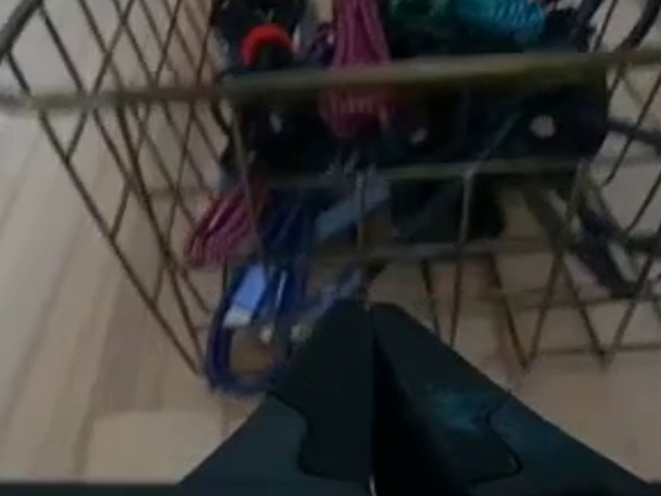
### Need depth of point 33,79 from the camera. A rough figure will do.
Around 16 inches.

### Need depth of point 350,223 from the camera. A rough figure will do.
Around 11 inches.

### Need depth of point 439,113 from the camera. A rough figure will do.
Around 10 inches.

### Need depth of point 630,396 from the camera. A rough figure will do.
Around 9 inches.

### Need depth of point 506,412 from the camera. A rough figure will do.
Around 3 inches.

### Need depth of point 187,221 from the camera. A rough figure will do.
Around 12 inches.

